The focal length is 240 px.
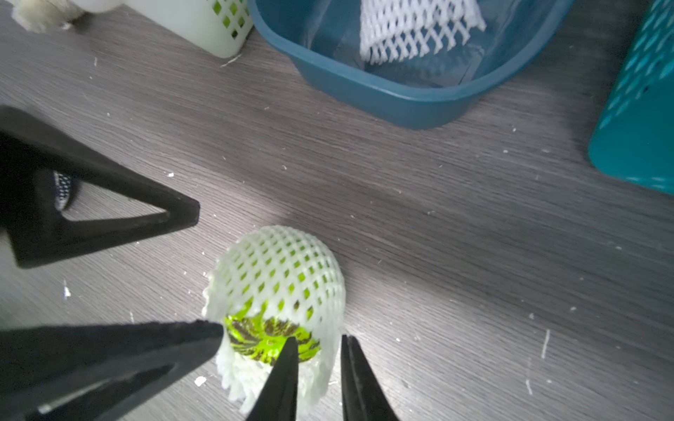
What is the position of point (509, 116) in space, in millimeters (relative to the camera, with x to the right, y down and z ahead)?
(119, -58, 152)

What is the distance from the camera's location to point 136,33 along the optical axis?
261mm

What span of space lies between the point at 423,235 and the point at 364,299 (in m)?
0.06

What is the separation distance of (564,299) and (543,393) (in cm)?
5.3

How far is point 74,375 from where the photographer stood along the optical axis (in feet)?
0.17

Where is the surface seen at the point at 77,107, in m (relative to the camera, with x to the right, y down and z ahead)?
(-0.294, -0.117, 0.280)

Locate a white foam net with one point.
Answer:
[284,266]

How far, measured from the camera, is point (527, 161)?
148 millimetres

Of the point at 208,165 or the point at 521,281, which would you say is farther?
the point at 208,165

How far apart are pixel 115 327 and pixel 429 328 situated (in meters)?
0.16

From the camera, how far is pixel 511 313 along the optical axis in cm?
14.5

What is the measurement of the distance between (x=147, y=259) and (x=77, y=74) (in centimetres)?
24.3

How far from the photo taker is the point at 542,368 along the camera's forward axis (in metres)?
0.14

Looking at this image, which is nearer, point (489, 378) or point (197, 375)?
point (489, 378)

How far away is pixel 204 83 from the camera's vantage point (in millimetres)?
228

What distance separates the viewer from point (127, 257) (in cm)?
24.0

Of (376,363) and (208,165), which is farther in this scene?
(208,165)

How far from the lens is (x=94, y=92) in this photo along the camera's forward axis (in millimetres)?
274
